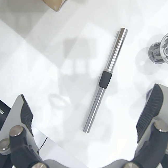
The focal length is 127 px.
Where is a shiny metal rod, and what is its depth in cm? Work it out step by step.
Pixel: (105, 78)
Endpoints: (85, 132), (123, 28)
Size in pixels = sqrt((123 - 85)^2 + (132 - 28)^2) = 111 px
Actual size ≈ 22.7 cm
Distance from the camera = focal length * actual size / size in pixels = 127 * 22.7 / 111 = 26.0 cm
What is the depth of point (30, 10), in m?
0.250
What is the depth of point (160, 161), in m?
0.064
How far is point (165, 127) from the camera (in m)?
0.073
